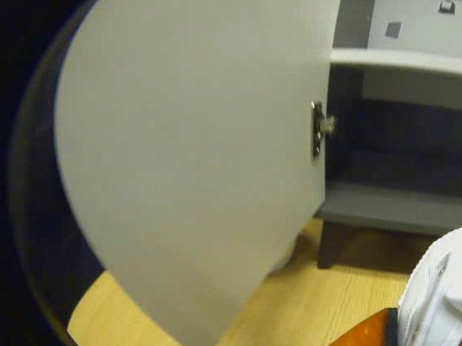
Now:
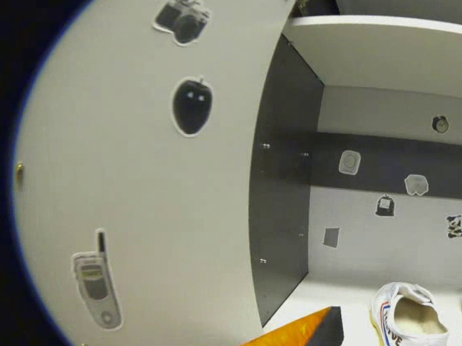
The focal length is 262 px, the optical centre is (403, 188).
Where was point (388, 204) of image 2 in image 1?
[449, 5]
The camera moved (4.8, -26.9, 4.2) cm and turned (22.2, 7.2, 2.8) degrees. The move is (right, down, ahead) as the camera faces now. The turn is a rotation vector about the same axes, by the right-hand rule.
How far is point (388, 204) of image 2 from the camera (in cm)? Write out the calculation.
In image 1: (449, 5)
Lens distortion: too large to triangulate
Depth ≈ 51.1 cm
